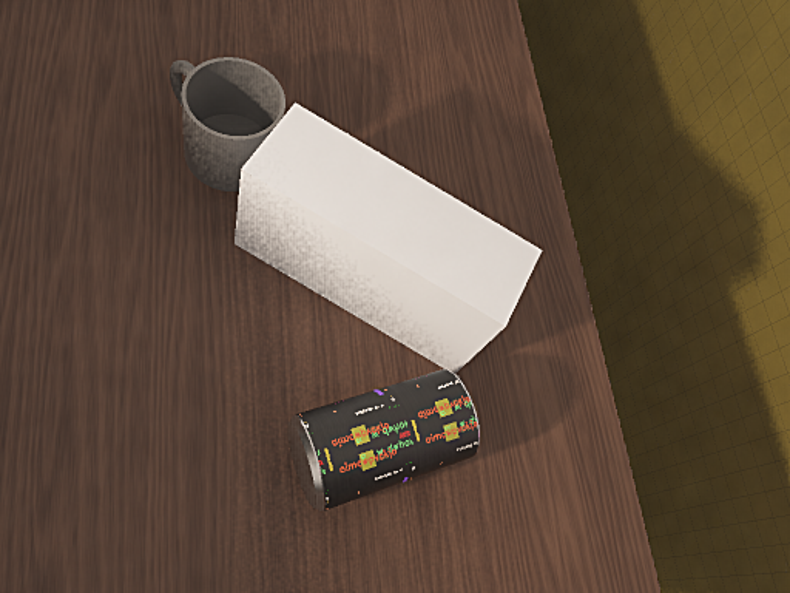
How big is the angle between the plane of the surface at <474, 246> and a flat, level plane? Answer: 0°
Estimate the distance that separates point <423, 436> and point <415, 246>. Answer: 126 mm
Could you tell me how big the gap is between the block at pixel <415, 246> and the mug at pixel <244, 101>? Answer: 11 mm
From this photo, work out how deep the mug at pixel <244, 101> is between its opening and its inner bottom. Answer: 65 mm
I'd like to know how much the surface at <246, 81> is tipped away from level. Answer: 90°
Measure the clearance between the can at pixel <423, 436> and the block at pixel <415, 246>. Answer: 19 mm
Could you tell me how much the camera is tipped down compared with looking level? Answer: 62°
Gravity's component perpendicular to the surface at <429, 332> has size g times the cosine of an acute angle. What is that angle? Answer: 90°
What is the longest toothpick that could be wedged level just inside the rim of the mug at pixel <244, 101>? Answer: 70 mm
